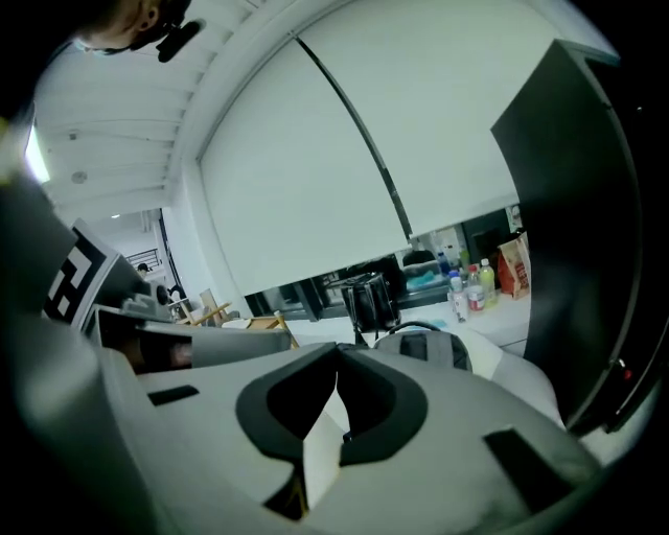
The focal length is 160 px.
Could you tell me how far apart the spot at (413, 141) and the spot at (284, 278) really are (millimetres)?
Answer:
I get 1089 millimetres.
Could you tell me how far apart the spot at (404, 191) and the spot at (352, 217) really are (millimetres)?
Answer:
I get 264 millimetres.
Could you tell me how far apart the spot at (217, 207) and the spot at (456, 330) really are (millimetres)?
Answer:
I get 2022 millimetres.
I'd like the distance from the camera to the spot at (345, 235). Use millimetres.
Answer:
Depth: 790 millimetres.
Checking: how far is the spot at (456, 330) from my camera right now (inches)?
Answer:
The spot at (456, 330) sits about 19.4 inches away.
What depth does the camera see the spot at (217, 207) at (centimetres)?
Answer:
The depth is 131.8 centimetres.
